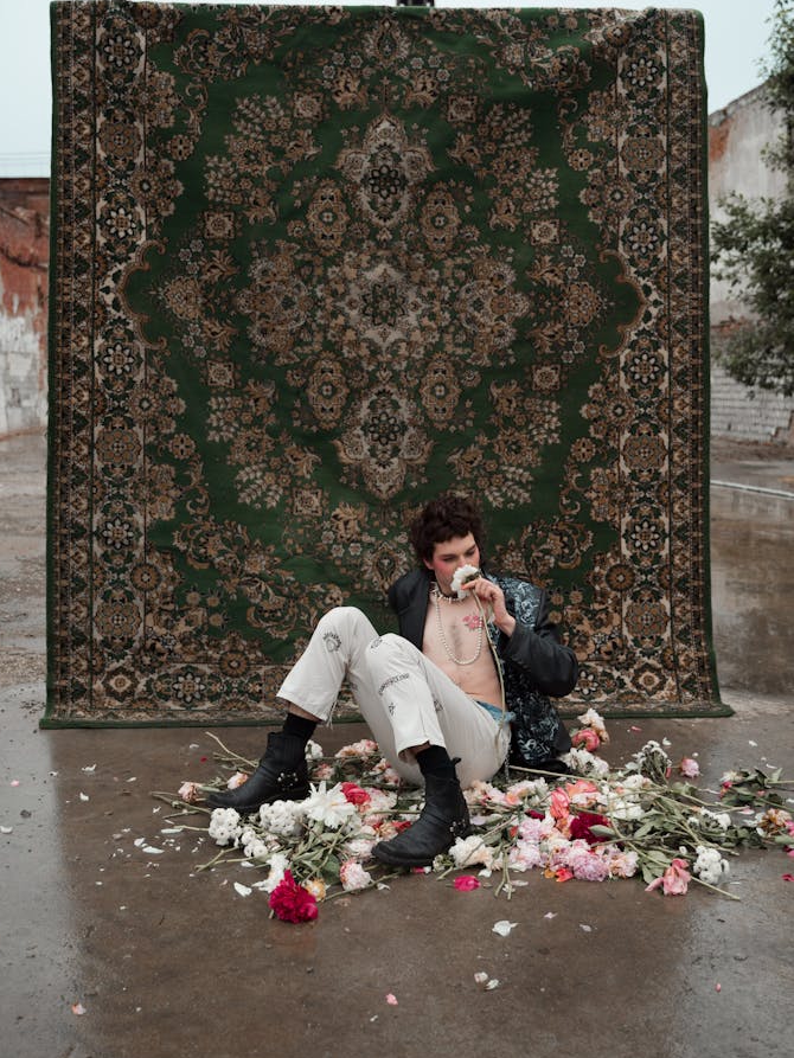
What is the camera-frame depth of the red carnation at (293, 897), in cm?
273.6
